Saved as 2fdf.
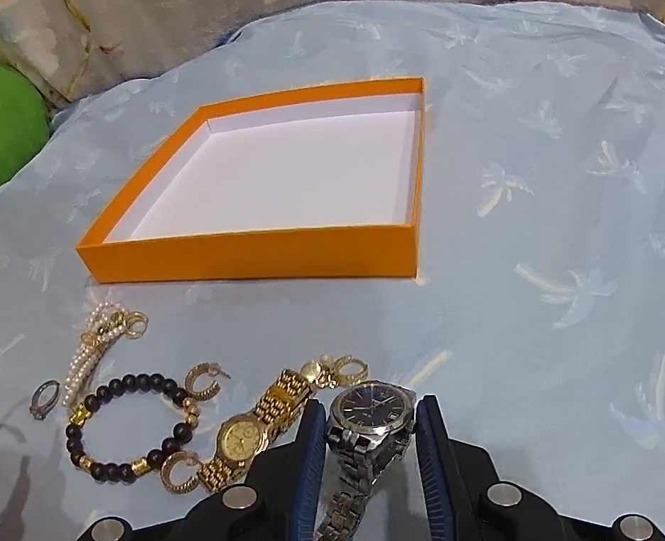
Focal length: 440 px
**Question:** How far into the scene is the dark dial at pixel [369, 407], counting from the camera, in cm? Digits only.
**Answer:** 11.8

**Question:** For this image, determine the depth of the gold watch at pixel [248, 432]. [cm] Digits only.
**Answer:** 15.9

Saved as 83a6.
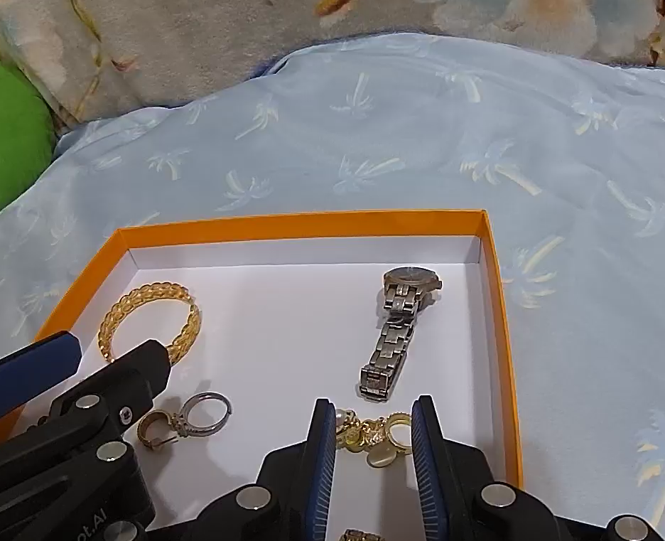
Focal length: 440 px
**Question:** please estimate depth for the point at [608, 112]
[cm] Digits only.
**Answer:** 26.4

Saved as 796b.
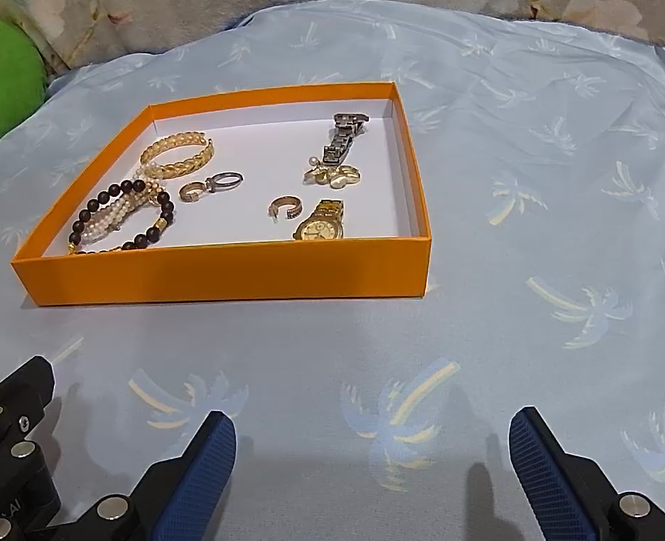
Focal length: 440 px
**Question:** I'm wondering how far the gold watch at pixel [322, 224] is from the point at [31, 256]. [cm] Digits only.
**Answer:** 16.0

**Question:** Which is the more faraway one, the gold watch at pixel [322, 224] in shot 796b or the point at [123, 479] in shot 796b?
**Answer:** gold watch at pixel [322, 224] in shot 796b

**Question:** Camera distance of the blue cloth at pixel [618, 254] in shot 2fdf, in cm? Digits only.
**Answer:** 19.7

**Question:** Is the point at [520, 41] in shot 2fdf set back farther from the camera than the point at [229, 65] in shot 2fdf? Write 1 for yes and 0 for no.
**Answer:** 0

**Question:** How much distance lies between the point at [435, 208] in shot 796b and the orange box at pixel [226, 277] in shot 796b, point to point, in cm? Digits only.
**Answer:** 12.1

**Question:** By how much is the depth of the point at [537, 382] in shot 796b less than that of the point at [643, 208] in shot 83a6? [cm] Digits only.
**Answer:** 6.2

